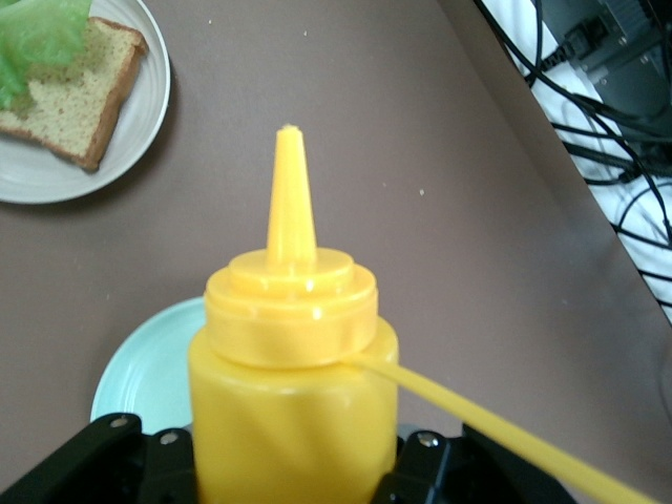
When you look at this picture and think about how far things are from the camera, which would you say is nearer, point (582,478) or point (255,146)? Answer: Point (582,478)
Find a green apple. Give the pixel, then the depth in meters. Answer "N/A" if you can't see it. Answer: N/A
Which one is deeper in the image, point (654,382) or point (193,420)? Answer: Point (654,382)
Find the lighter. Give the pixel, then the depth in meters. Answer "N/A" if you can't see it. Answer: N/A
